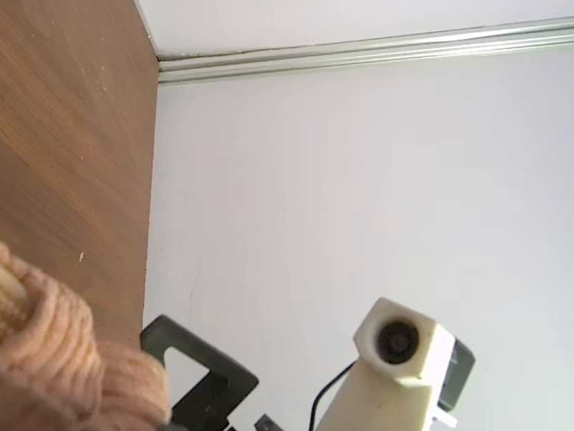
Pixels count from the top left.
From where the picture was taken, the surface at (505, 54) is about 78.1 cm away.
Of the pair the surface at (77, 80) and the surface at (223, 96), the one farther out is the surface at (223, 96).
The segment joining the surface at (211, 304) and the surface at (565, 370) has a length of 42.0 cm.
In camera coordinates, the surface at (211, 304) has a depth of 68.4 cm.
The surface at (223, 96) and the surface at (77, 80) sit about 36.4 cm from each other.
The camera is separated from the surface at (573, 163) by 73.9 cm.
